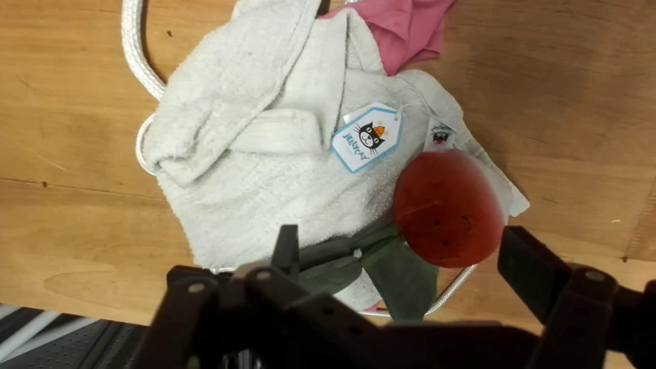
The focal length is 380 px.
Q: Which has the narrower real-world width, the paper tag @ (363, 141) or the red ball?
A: the paper tag
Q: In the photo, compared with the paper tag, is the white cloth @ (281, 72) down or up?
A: up
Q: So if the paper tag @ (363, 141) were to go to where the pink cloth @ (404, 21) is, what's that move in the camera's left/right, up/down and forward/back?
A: right 27 mm, up 80 mm and back 10 mm
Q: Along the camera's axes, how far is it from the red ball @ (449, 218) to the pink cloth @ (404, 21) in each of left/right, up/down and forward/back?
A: left 24 mm, up 131 mm and forward 22 mm
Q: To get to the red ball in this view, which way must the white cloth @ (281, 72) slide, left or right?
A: right
